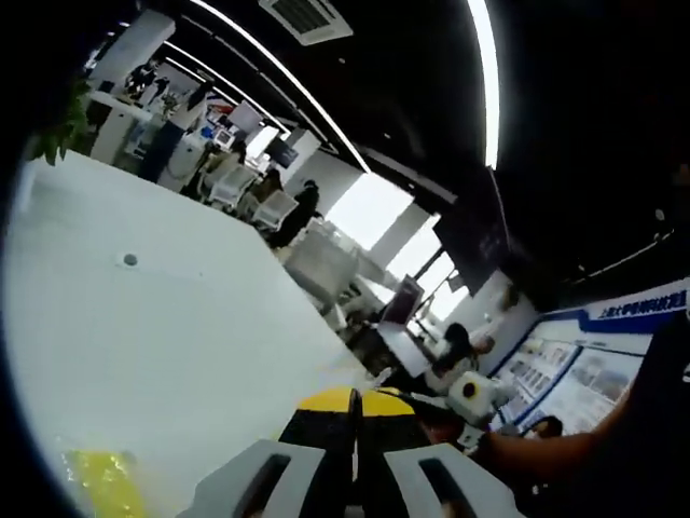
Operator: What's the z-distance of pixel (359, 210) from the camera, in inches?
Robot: 212.8 inches
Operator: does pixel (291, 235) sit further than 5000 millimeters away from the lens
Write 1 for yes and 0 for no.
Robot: 0
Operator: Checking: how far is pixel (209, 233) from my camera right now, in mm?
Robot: 717 millimeters
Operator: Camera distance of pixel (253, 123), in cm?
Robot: 247.9 centimeters
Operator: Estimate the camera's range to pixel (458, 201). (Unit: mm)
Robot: 677 millimeters
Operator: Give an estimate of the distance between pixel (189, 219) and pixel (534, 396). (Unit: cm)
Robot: 304.4 centimeters
